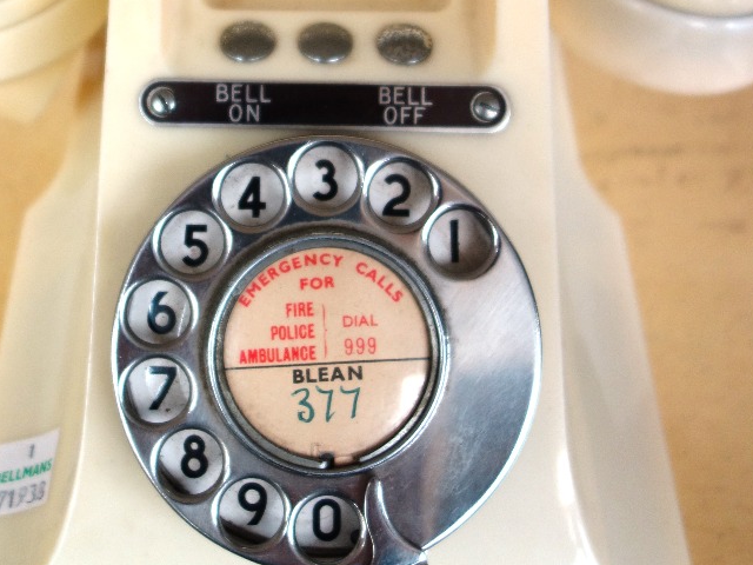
Input: How wide is the dial centre label @ (x=328, y=350), so I know how far to open the claw?
Output: Approximately 4.1cm
Input: Calculate the distance from the dial centre label @ (x=328, y=350) to the ivory bakelite telephone @ (x=317, y=226).
Output: Approximately 2.3cm
